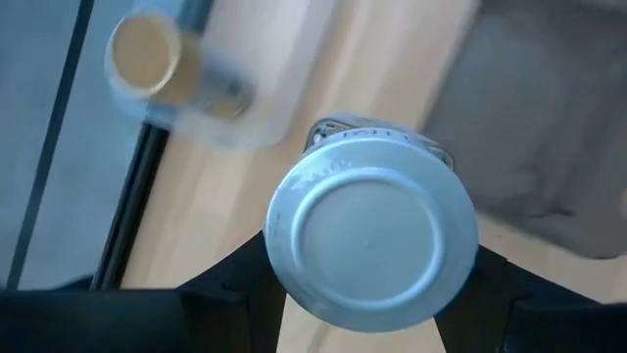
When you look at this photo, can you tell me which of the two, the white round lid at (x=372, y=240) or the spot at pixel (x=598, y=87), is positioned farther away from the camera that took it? The spot at pixel (x=598, y=87) lies farther out.
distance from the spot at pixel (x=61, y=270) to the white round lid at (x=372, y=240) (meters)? About 1.925 m, straight-line.
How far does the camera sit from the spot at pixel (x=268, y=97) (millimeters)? Estimated at 311 mm.
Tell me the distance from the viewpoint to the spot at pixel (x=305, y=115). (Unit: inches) Roughly 12.0 in.
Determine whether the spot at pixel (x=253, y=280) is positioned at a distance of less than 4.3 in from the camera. yes
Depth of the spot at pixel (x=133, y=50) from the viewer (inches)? Roughly 8.4 in.
